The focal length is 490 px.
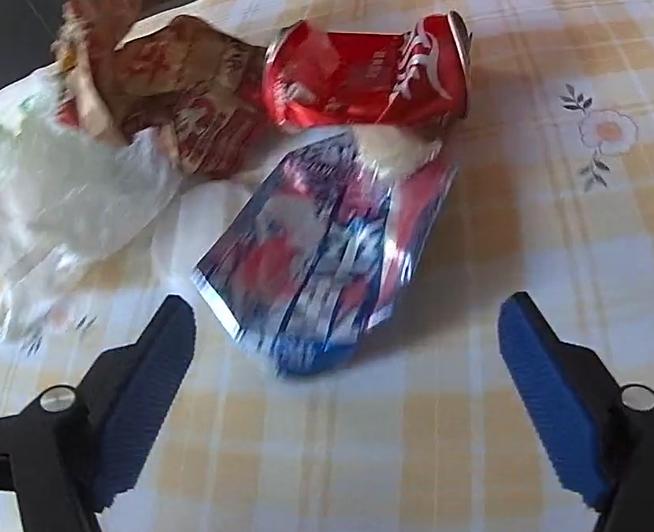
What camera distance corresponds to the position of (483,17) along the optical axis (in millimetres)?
273

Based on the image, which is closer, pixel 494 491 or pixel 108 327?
pixel 494 491

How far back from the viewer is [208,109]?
0.244m

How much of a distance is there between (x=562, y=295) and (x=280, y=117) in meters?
0.148

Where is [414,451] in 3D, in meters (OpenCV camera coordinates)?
(0.030, 0.069, 0.167)

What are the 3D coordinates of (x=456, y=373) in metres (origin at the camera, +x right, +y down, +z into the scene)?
(0.048, 0.041, 0.176)

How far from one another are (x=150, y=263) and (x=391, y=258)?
147mm

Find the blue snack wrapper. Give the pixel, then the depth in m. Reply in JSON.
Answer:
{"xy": [328, 252], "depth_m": 0.196}

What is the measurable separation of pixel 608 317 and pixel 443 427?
7.4 cm

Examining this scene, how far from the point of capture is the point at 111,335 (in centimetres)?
24.5

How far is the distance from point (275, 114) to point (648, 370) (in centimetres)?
19.7

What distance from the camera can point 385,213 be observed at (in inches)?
7.64

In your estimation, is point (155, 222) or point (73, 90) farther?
point (155, 222)

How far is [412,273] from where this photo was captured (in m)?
0.172

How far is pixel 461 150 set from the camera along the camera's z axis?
226 mm

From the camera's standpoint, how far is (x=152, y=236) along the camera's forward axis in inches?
10.68

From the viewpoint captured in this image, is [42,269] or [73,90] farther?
[42,269]

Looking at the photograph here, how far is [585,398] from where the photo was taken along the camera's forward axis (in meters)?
0.075

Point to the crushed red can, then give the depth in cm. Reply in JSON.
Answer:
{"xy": [372, 79], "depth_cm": 21.4}
